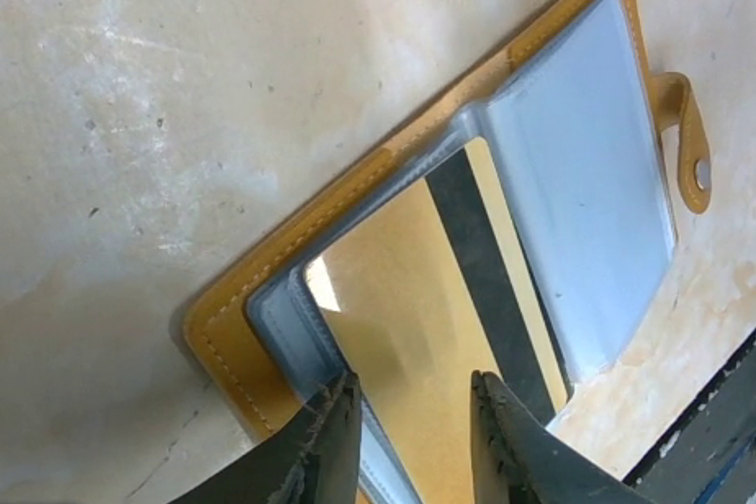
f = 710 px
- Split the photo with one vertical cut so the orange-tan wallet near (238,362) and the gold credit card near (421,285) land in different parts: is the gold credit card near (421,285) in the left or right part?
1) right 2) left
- 1
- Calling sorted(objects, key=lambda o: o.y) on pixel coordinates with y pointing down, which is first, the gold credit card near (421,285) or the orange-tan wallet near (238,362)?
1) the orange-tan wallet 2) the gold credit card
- 2
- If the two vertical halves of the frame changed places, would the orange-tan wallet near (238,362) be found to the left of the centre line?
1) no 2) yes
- 1
